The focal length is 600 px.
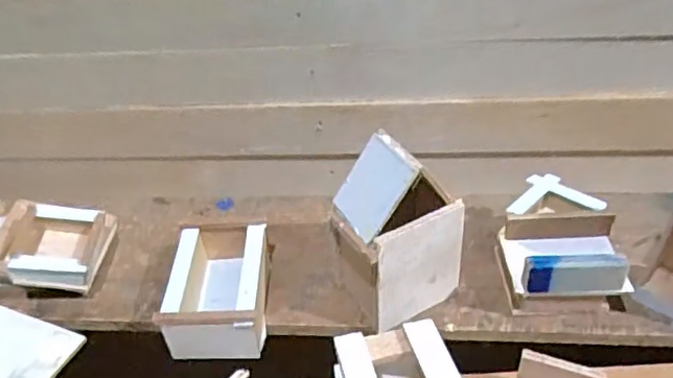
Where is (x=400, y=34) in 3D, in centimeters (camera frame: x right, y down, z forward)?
(6.9, -16.5, 64.4)

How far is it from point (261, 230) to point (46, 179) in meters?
0.34

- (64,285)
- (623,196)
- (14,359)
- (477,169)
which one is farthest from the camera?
(477,169)

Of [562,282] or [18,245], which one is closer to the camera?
[562,282]

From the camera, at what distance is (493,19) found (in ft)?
2.06

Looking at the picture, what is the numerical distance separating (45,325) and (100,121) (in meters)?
0.25

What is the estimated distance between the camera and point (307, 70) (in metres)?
0.67

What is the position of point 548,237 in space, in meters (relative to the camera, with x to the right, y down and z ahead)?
(0.227, 0.052, 0.644)

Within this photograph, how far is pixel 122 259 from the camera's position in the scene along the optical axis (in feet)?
2.33

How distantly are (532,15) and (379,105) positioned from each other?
18.8 centimetres

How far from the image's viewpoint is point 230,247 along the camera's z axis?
706 mm

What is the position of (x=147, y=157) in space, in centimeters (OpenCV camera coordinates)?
(-23.8, -4.0, 75.9)

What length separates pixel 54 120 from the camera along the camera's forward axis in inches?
29.26

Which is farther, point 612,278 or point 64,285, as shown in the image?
point 64,285

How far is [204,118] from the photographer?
28.07 inches

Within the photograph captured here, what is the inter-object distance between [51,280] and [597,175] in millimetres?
666

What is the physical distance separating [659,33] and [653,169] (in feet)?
0.56

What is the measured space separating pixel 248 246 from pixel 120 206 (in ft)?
0.82

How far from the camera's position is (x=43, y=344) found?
1.960 ft

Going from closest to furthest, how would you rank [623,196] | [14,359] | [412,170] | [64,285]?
[412,170] < [14,359] < [64,285] < [623,196]

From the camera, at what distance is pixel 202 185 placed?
2.584ft

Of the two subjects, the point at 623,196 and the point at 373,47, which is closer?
the point at 373,47

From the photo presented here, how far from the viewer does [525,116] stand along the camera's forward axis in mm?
697
